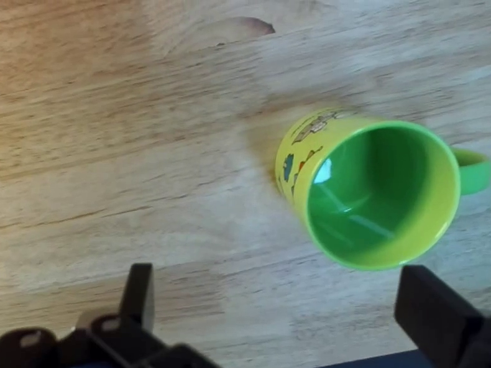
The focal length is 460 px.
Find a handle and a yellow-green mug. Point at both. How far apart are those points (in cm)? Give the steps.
Handle: at (476, 168), depth ≈ 26.1 cm
Yellow-green mug: at (373, 179), depth ≈ 33.1 cm
Offset across the image ≈ 3.1 cm
Depth offset = 33.1 − 26.1 = 7.0 cm
Total distance = √(offset across the image² + depth offset²) = √(3.1² + 7.0²) = 7.7 cm
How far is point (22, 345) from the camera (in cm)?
10.5
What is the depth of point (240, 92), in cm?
32.1
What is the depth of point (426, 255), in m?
0.365
